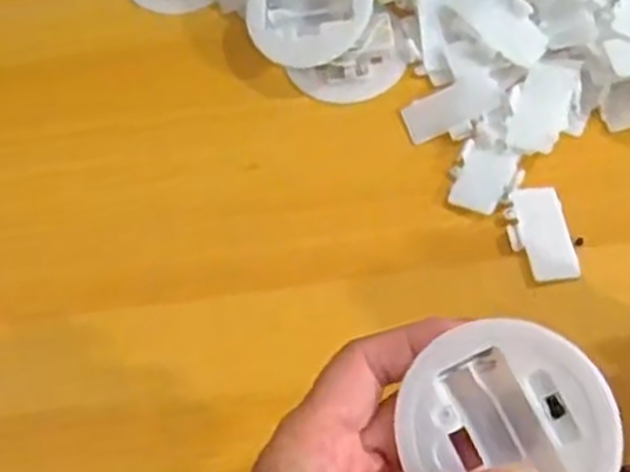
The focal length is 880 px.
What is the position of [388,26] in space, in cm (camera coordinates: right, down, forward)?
(3.9, -11.1, 46.4)

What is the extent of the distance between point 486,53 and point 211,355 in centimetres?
20.4

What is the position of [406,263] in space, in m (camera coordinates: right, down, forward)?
(0.043, 0.013, 0.416)

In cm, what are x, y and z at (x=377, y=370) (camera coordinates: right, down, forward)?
(2.0, 4.4, 29.0)

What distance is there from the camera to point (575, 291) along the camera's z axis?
405 mm

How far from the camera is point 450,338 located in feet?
0.912

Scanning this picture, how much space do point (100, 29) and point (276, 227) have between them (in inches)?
6.66

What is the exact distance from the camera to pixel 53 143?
472 mm

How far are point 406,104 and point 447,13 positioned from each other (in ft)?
0.177

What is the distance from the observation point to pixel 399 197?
17.09 inches

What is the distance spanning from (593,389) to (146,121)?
29.7cm

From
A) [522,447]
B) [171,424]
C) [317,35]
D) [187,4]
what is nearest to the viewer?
[522,447]

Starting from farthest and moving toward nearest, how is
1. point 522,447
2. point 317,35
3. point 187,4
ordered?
point 187,4 → point 317,35 → point 522,447

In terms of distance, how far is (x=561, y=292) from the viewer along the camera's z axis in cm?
40.4

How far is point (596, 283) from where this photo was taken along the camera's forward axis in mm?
406

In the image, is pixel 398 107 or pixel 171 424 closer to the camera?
pixel 171 424

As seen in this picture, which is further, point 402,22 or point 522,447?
point 402,22

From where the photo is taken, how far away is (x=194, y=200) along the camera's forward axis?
45.0 centimetres

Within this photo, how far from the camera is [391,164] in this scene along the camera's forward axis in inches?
17.44

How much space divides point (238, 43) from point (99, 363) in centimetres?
18.9

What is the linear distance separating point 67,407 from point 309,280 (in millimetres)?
125

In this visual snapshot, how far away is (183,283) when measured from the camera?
16.91 inches

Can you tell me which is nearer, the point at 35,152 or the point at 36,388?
the point at 36,388
